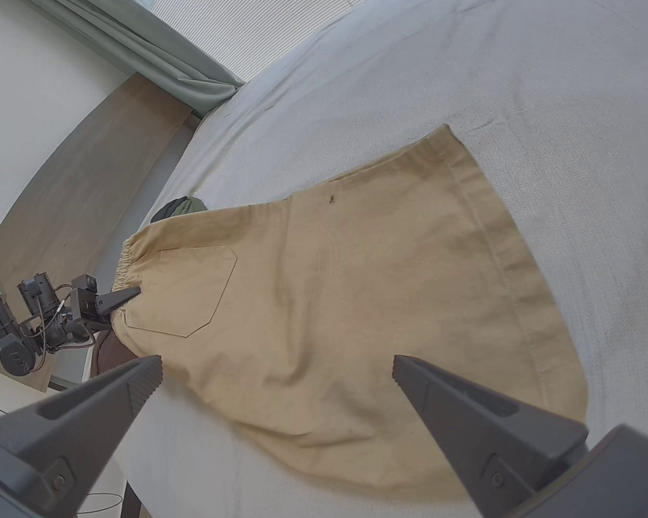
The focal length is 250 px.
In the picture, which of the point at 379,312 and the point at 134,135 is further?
the point at 134,135

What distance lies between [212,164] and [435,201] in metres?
0.589

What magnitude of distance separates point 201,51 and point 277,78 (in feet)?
1.881

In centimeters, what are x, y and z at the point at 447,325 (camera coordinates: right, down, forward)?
(8.1, 4.3, 15.7)

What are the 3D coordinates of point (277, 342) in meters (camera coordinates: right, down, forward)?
(-0.038, 0.071, 0.205)

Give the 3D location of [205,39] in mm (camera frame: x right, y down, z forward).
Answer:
(-509, -1026, 815)

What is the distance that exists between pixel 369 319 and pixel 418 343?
39 millimetres

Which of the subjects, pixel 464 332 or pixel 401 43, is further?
pixel 401 43

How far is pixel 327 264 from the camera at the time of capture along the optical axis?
22.2cm

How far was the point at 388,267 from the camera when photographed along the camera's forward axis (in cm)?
19.4

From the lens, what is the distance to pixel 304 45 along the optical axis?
73.1cm

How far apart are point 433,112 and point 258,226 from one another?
0.773 feet

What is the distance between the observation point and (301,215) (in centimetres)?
26.5

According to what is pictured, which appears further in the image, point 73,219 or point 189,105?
point 189,105

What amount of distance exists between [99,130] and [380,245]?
1234 mm

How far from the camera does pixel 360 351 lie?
174mm

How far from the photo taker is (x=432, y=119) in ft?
0.770

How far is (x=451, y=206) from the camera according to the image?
7.42 inches

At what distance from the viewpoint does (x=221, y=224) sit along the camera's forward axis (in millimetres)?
288

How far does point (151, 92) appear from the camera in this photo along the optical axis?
914mm

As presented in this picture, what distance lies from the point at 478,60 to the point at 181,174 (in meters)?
0.880

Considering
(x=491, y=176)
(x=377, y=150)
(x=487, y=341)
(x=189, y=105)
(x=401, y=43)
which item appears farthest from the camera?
(x=189, y=105)

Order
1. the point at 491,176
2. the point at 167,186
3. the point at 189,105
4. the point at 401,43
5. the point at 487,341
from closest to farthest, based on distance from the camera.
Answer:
the point at 487,341 < the point at 491,176 < the point at 401,43 < the point at 167,186 < the point at 189,105
